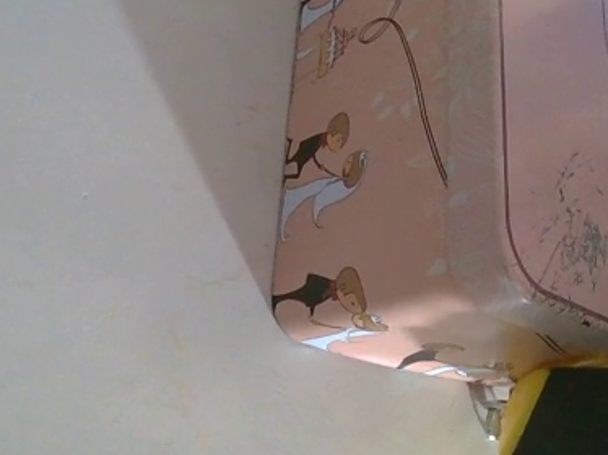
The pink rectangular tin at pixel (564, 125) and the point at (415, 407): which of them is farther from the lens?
point at (415, 407)

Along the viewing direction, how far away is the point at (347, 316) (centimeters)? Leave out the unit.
16.6

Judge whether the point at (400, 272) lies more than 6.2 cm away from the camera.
yes

